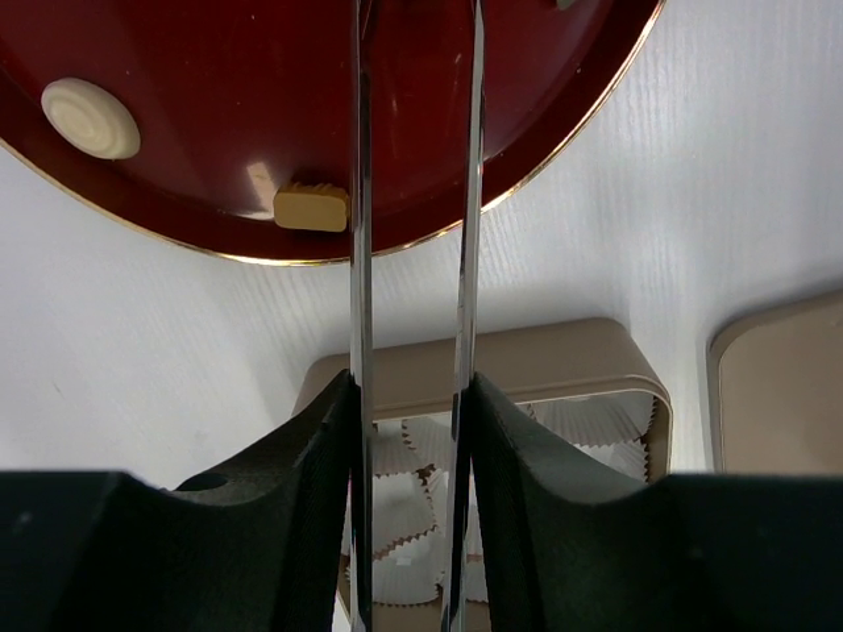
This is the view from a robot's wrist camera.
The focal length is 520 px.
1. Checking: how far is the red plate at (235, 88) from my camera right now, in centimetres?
21.8
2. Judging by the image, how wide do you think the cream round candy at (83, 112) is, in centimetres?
2.6
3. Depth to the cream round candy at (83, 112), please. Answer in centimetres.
21.1
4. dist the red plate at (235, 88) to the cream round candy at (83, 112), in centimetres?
6.2
